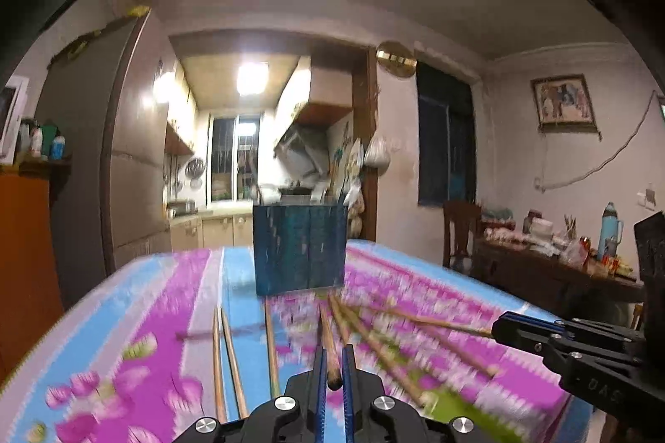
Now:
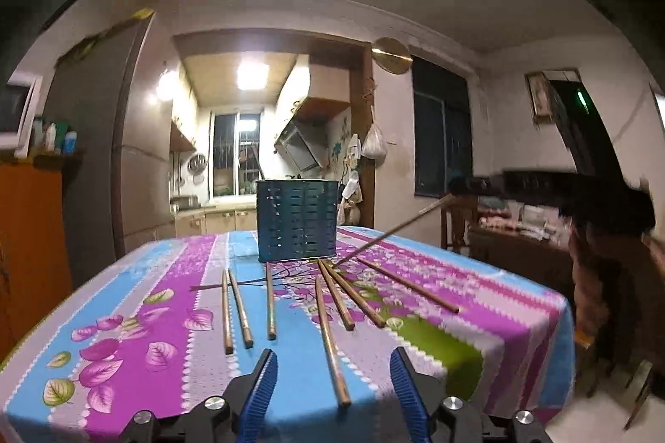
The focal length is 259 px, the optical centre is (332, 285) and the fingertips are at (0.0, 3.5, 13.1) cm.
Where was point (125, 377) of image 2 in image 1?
out of view
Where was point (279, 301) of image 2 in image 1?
[283, 365]
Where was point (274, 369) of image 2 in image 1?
out of view
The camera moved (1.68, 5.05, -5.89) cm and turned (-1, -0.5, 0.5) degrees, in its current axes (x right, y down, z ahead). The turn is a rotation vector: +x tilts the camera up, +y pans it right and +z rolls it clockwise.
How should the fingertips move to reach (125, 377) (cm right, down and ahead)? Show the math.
In image 1: out of view, so can't triangulate
Depth ≈ 13.6 cm
Right of the camera ≈ -15.3 cm
Down from the camera ≈ 6.8 cm
From the fingertips = (right, down, depth) - fingertips = (-15.3, 6.8, 13.6) - (0.0, 3.5, 13.1) = (-15.3, 3.3, 0.5) cm
Between the fingers? no
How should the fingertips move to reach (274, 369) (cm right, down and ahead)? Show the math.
In image 1: out of view, so can't triangulate
Depth ≈ 11.3 cm
Right of the camera ≈ -2.7 cm
Down from the camera ≈ 3.9 cm
From the fingertips = (right, down, depth) - fingertips = (-2.7, 3.9, 11.3) - (0.0, 3.5, 13.1) = (-2.7, 0.4, -1.8) cm
Between the fingers? maybe
